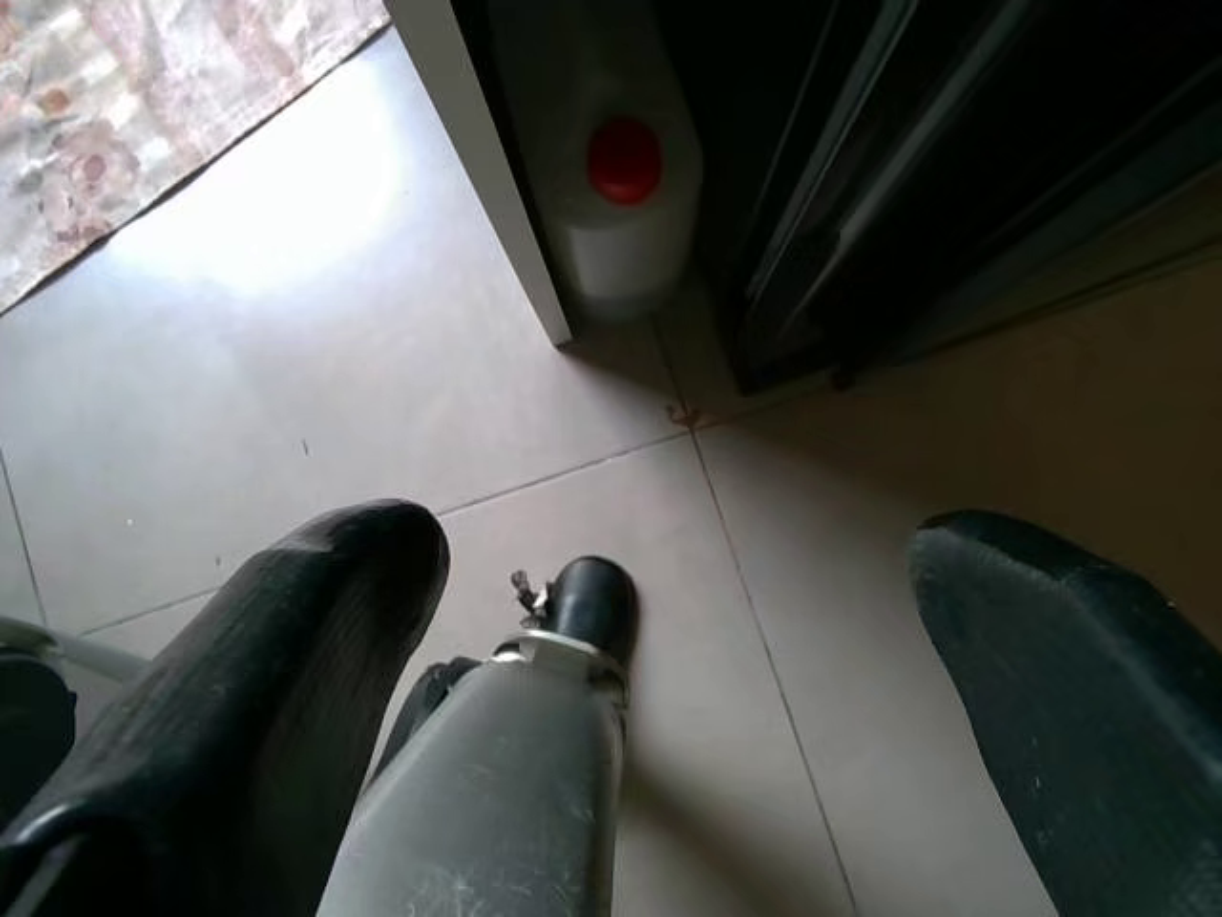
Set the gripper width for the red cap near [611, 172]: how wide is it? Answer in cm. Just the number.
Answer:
4
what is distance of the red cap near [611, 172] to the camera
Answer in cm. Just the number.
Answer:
44
